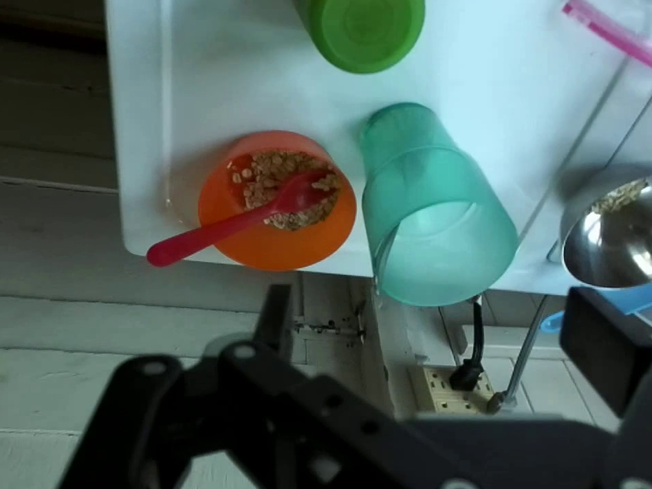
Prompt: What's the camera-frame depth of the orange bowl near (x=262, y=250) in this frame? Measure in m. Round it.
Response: Around 0.42 metres.

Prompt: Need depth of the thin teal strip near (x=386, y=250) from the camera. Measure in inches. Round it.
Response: Estimated at 12 inches.

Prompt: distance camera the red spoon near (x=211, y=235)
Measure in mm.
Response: Its depth is about 380 millimetres.

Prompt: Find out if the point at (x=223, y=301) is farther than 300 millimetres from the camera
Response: Yes.

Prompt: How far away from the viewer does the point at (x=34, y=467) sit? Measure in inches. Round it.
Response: 20 inches, roughly.

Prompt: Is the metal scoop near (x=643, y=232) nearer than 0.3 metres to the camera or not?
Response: No.

